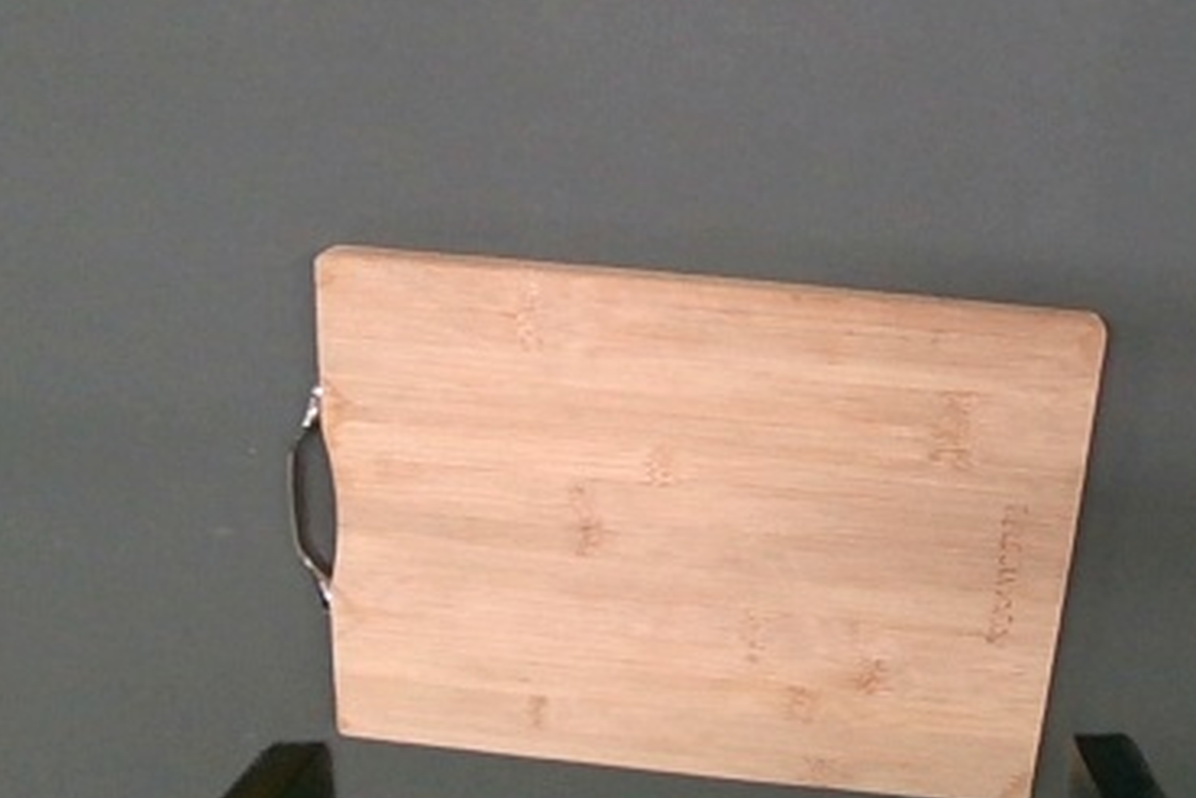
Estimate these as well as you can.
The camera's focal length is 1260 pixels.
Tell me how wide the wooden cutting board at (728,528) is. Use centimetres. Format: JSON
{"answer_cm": 32.2}
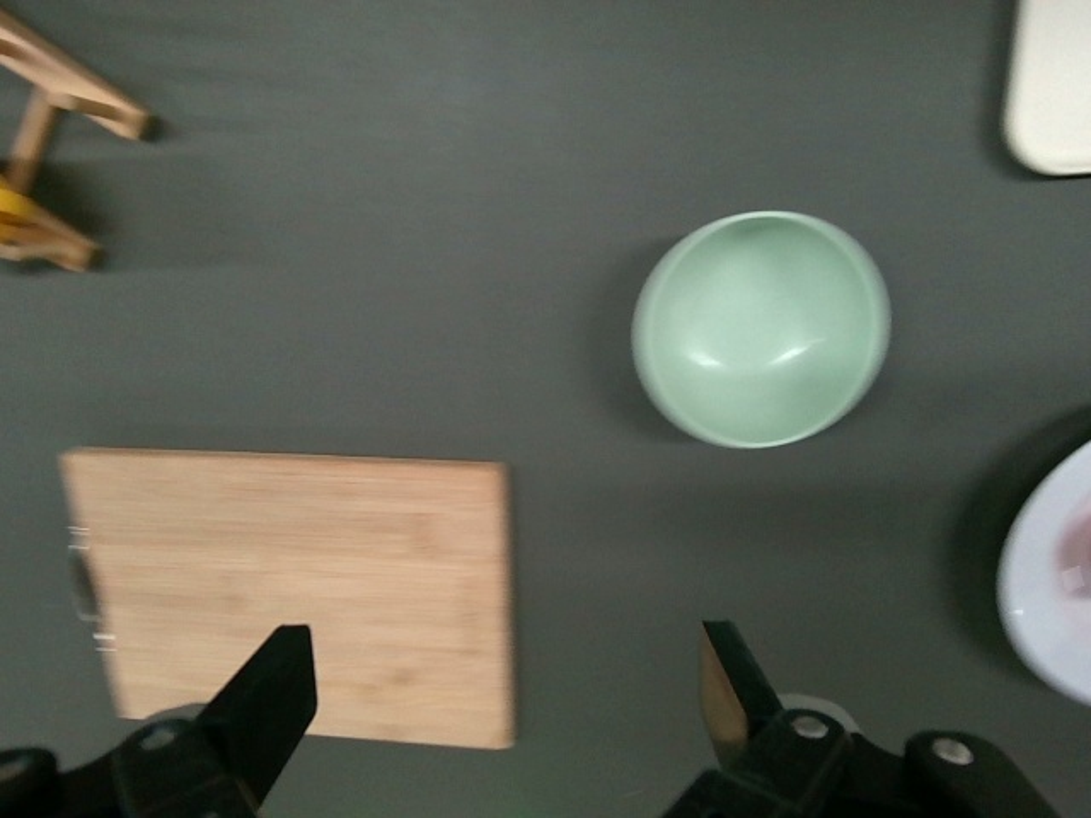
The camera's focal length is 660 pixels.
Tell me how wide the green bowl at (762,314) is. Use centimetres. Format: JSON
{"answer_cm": 14.1}
